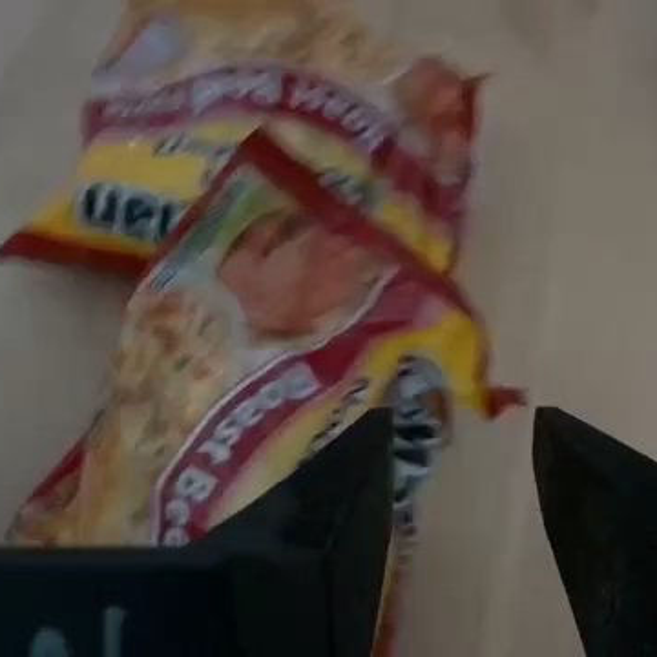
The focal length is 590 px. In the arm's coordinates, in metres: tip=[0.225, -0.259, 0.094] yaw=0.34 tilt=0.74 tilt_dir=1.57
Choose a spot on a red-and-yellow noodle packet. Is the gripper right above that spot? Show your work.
Red-and-yellow noodle packet: at (258, 347)
Going straight down, the gripper lands at: (414, 461)
Offset right in the picture ~ -0.038 m
Offset up in the picture ~ 0.029 m
Picture right, in the arm's axes = (cos(yaw), sin(yaw)) = (cos(0.34), sin(0.34)) = (0.943, 0.333)
Picture up, in the arm's axes = (-sin(yaw), cos(yaw)) = (-0.333, 0.943)
Move = offset right * picture right + offset up * picture up = -0.038 * (0.943, 0.333) + 0.029 * (-0.333, 0.943) = (-0.045, 0.015) m
Target = tip + move = (0.225, -0.259) + (-0.045, 0.015) = (0.180, -0.244) m
Distance to move = sqrt((-0.045)**2 + 0.015**2) = 0.047 m
Lined up (within 0.02 m)? 0.047 >= 0.02, so no
